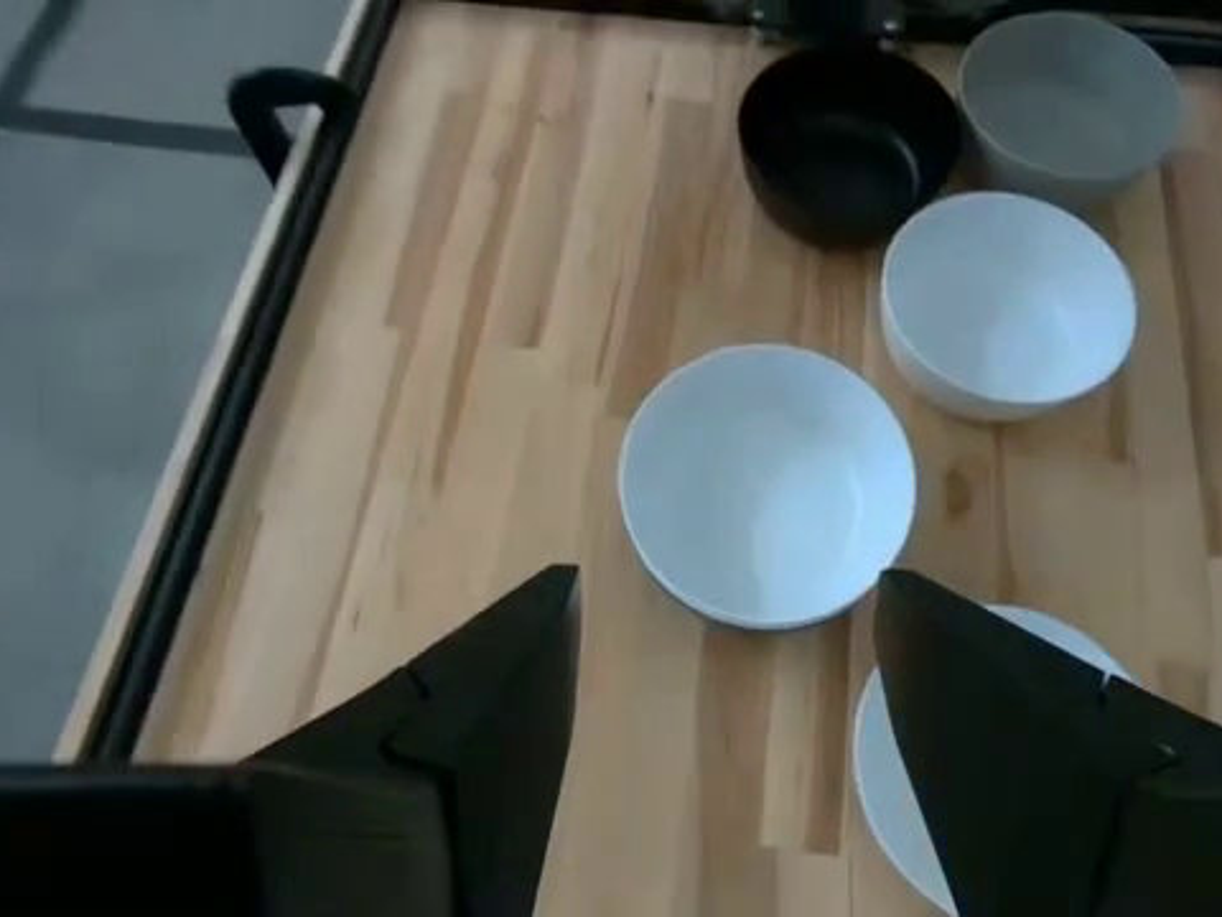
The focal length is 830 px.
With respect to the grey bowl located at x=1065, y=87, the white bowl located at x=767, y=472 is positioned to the left in the frame.
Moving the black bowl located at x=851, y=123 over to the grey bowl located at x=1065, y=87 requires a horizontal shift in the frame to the right.
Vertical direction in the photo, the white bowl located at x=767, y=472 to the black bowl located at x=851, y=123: up.
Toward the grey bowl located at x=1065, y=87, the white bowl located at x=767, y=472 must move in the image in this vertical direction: up.
